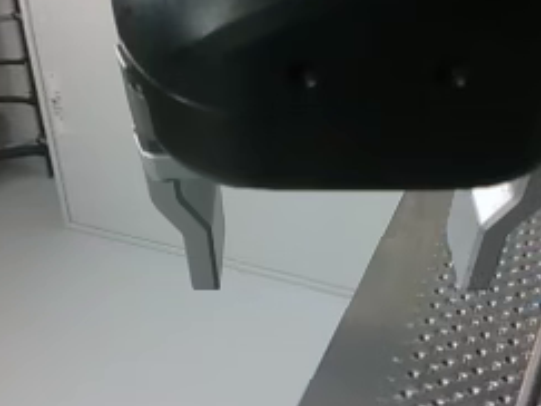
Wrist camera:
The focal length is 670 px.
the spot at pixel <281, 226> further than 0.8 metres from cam yep
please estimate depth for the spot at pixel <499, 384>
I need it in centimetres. 44.2 centimetres or so.
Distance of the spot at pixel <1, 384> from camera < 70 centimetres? nope
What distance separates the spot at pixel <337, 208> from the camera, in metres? 1.493 metres from the camera.
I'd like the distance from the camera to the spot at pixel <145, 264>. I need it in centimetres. I'd say 172.8 centimetres.
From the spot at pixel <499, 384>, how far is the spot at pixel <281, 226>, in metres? I get 1.143 metres.
